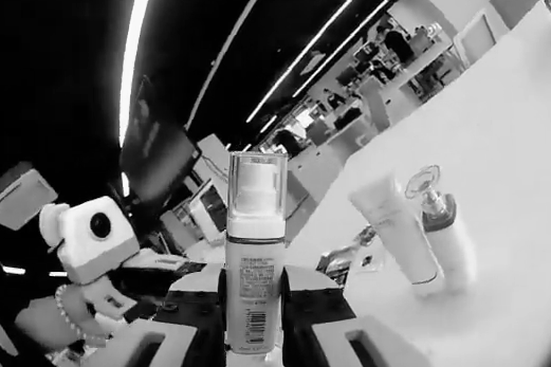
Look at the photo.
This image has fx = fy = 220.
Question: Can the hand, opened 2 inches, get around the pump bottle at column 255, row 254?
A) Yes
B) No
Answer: A

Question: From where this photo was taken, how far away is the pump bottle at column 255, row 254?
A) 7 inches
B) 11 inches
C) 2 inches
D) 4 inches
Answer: D

